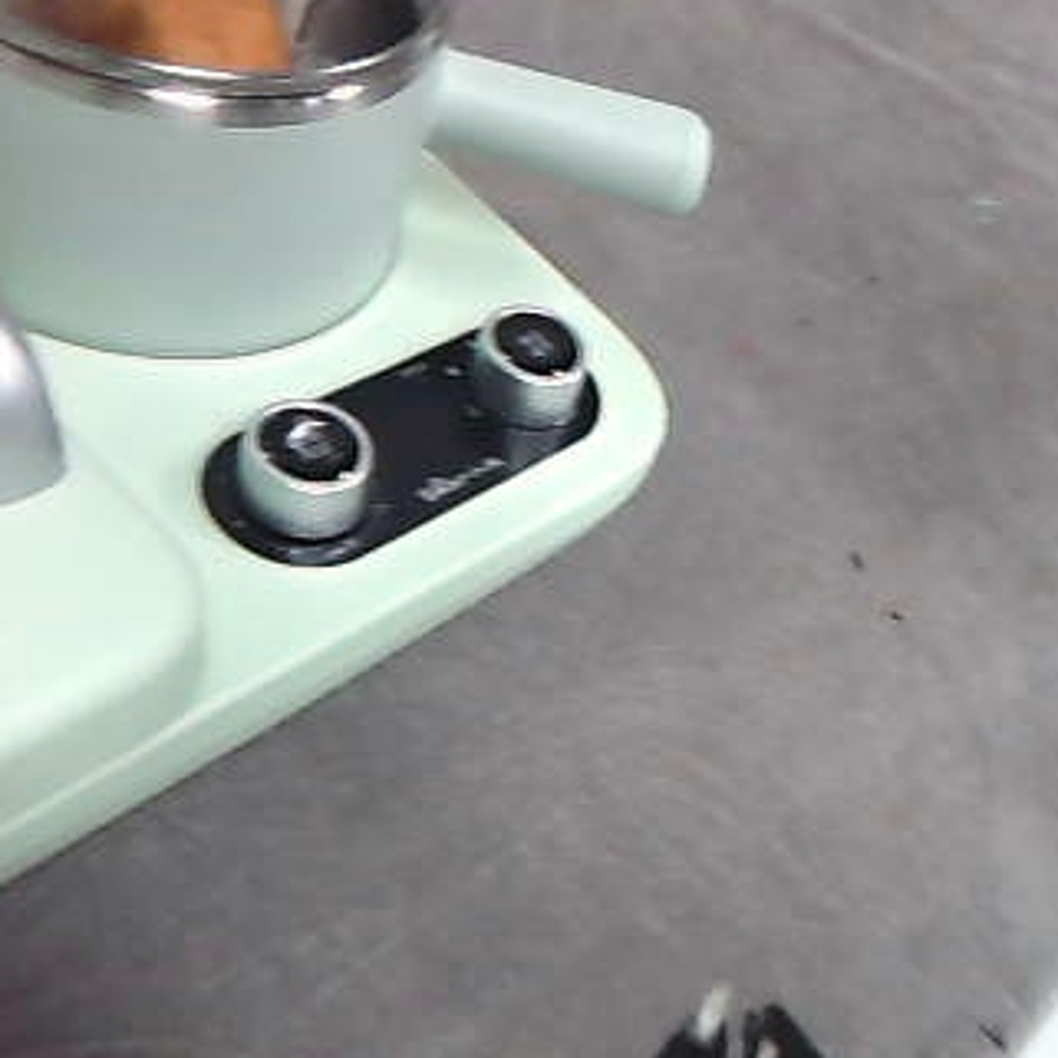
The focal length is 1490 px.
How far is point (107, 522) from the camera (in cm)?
34.2
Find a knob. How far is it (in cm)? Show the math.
Pixel: (525, 360)
Endpoints: (472, 367), (585, 367)
Apparent size = 585 - 472 = 113 px
Real size ≈ 3.3 cm
Depth = focal length · real size / apparent size = 1490 · 3.3 / 113 = 43.5 cm
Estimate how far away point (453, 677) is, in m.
0.459
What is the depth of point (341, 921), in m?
0.403
